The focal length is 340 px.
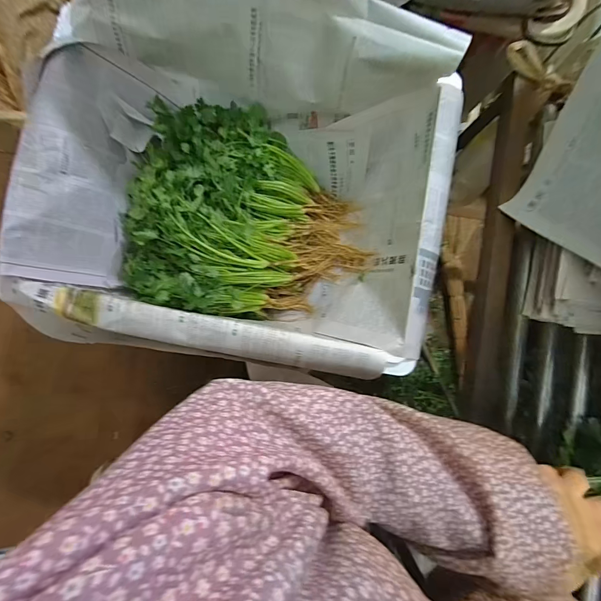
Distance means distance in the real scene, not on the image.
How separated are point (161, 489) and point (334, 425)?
15.2cm

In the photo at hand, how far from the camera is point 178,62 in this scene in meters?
0.515

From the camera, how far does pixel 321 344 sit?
0.458 meters

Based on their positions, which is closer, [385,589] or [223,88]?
[385,589]

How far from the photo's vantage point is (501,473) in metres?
0.299

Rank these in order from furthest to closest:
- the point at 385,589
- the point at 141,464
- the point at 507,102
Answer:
1. the point at 507,102
2. the point at 385,589
3. the point at 141,464

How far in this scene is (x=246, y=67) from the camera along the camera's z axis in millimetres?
505

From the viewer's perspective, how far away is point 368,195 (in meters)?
0.575

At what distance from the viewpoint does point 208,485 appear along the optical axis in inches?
5.51

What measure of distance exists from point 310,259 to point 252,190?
15.0cm

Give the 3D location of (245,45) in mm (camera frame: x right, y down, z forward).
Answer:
(-81, -369, 481)

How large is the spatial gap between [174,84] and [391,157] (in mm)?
377

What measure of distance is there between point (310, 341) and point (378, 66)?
0.378 m

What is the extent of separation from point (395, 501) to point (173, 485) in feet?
0.711

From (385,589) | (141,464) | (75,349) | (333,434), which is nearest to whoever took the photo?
(141,464)

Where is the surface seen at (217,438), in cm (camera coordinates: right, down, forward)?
(-4.5, 7.4, 17.8)

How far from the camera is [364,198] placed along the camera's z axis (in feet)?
1.907

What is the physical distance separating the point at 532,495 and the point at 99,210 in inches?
25.55

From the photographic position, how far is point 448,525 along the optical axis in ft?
0.953

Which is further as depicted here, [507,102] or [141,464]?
[507,102]

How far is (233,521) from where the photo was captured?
0.130 metres

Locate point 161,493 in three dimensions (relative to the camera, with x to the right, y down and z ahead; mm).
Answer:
(-55, 76, 129)

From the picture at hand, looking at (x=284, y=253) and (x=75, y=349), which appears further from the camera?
(x=75, y=349)
